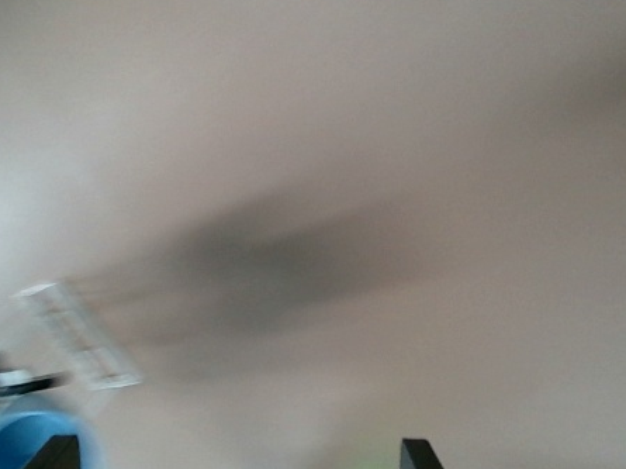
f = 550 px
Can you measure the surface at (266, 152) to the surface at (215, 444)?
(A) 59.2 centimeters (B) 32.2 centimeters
A
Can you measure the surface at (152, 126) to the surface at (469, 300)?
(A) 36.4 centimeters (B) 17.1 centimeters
A
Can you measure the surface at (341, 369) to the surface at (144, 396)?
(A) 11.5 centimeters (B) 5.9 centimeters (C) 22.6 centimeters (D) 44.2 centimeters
D
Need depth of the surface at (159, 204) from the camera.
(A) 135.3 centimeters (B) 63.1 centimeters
B
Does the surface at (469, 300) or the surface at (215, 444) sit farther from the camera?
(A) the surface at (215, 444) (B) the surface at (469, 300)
A
